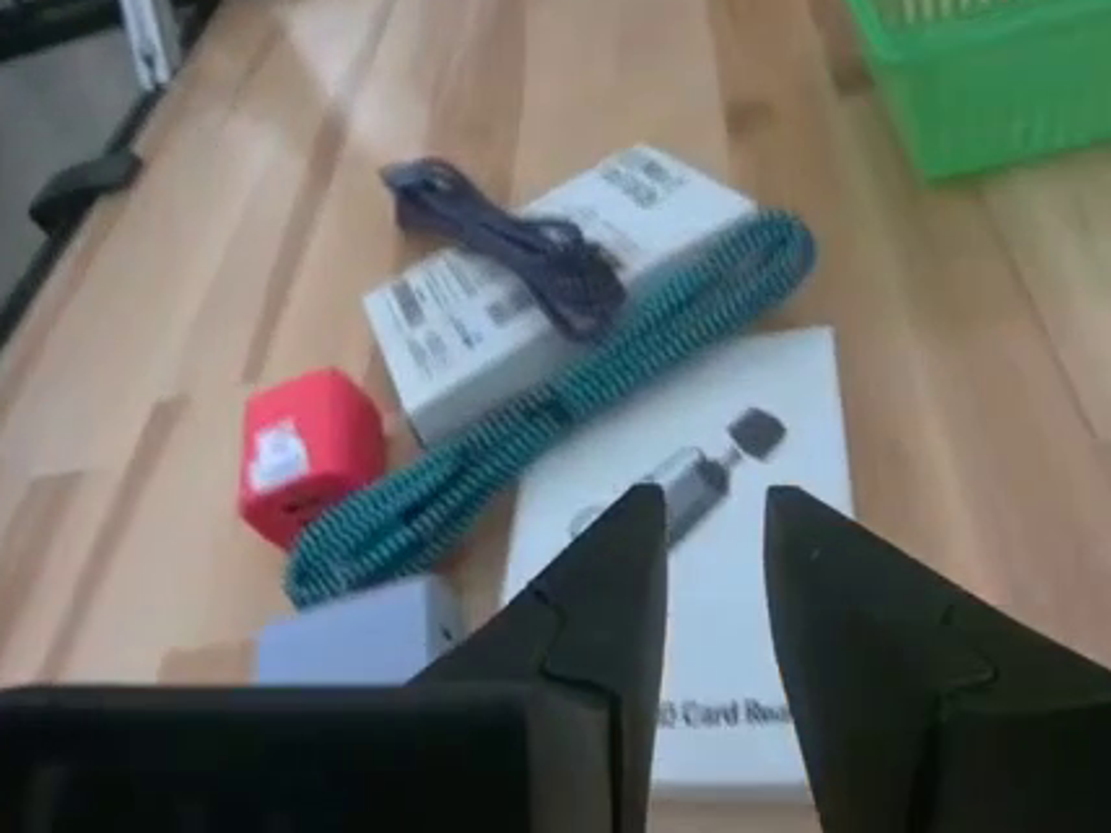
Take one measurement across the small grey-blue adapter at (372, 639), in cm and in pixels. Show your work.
Real size ≈ 4.8 cm
Edges: (256, 675), (460, 613)
Size in pixels = √((460 - 256)² + (675 - 613)²) = 213 px
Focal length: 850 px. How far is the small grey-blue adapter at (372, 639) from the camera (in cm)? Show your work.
Depth = focal length · real size / size in pixels = 850 · 4.8 / 213 = 19.2 cm
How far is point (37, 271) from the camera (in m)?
0.395
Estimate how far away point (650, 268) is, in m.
0.234
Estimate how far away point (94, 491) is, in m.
0.285
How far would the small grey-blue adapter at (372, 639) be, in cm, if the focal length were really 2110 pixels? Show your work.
Depth = focal length · real size / size in pixels = 2110 · 4.8 / 213 = 47.5 cm
